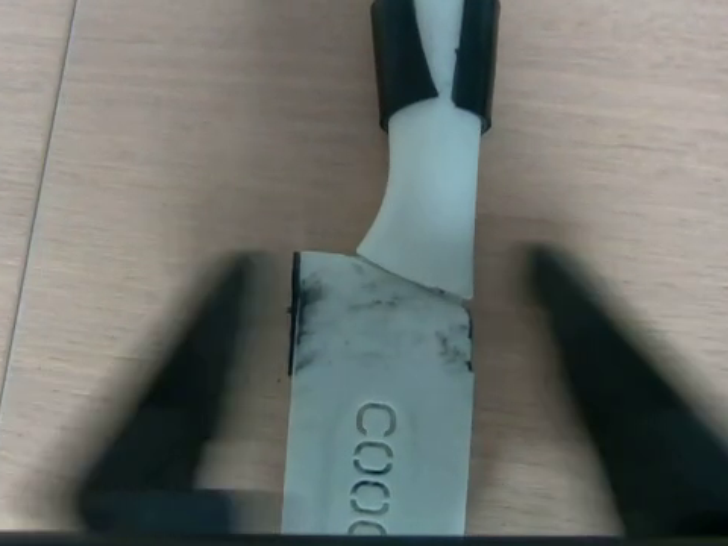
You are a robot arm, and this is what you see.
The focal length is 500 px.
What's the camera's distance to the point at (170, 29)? ~165mm.
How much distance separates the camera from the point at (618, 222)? ~153mm.
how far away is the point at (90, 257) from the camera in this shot ~153mm.
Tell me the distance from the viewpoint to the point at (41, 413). ~145mm.
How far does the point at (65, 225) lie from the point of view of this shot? ~154mm.
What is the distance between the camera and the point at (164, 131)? ~159mm.
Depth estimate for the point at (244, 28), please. ~165mm.
